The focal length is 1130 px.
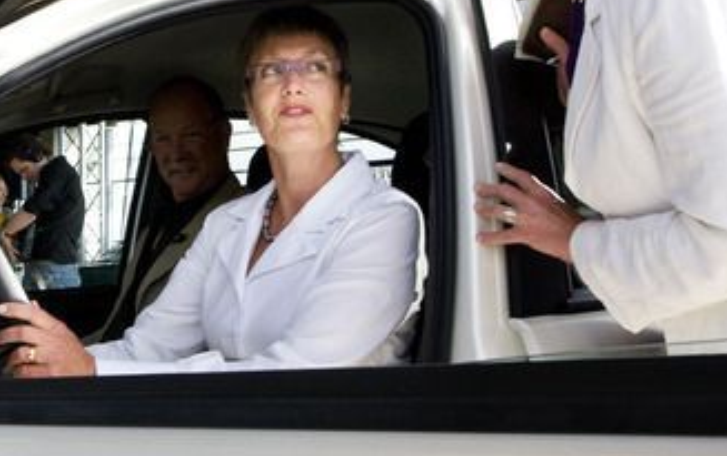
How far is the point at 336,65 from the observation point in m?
1.75

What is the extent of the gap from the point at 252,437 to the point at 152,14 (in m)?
1.00

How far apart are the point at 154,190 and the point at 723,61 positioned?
68.5 inches

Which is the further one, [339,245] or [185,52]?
[185,52]

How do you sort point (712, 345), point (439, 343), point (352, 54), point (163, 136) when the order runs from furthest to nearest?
point (163, 136)
point (352, 54)
point (439, 343)
point (712, 345)

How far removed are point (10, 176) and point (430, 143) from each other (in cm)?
126

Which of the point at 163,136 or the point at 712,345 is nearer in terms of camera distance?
the point at 712,345

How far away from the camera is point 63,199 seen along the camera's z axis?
2.42 metres

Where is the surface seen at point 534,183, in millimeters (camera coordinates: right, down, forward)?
(207, -55, 1419)

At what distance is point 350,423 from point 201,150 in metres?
1.76

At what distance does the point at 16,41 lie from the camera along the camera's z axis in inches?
59.1

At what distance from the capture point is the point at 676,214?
1028 mm

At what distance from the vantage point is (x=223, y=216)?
1848mm

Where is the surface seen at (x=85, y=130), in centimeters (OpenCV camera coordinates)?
(-64, -22, 254)

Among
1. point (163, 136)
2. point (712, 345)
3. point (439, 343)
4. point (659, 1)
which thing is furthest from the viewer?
point (163, 136)

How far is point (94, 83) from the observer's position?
7.57ft

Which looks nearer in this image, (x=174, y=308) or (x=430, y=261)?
(x=430, y=261)

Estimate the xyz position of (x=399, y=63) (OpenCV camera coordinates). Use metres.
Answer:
(0.06, -0.30, 2.07)

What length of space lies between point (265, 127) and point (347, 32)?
0.34 m

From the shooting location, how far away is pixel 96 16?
1566 mm

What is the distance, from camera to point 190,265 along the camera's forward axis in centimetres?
186

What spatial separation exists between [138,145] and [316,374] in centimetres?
198

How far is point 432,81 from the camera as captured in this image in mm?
1608
